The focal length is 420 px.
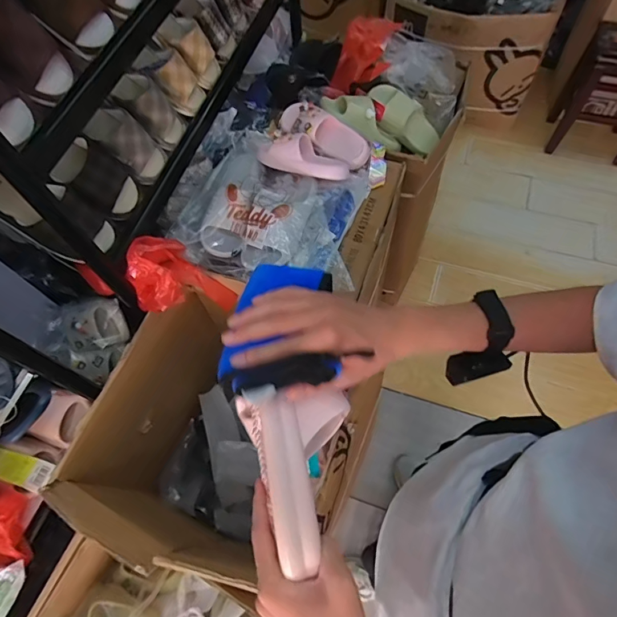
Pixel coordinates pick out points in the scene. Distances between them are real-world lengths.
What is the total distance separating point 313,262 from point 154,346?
40.8 centimetres

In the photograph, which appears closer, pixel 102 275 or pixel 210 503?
pixel 102 275

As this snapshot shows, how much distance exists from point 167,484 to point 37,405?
48.9 cm

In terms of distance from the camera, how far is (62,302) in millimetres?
1058

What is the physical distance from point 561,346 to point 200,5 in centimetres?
110.0

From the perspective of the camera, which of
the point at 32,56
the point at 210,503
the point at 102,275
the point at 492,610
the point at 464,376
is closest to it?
the point at 492,610

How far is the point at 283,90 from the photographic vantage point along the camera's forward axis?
1184 mm

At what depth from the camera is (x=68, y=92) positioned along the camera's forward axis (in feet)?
2.088

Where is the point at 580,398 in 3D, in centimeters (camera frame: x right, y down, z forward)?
(39.8, 13.2, 62.3)

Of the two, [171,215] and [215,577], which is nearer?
[215,577]

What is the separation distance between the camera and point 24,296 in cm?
94.0

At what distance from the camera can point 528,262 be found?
181.0cm

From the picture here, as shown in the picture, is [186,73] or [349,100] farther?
[349,100]

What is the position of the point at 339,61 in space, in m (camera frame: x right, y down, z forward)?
(0.083, -0.670, 1.154)

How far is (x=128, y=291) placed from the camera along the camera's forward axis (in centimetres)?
86.5

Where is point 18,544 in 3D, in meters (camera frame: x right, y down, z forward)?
(-0.539, 0.439, 0.790)

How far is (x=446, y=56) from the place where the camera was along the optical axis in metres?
1.200

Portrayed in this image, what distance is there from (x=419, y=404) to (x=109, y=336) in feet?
3.693

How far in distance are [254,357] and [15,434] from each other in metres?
0.642

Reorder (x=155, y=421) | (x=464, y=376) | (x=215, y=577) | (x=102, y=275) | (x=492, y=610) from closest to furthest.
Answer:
(x=492, y=610) → (x=464, y=376) → (x=215, y=577) → (x=102, y=275) → (x=155, y=421)

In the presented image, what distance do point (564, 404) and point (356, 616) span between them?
1.536 feet

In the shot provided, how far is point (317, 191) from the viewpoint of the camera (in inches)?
36.60

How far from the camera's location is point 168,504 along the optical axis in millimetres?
1149
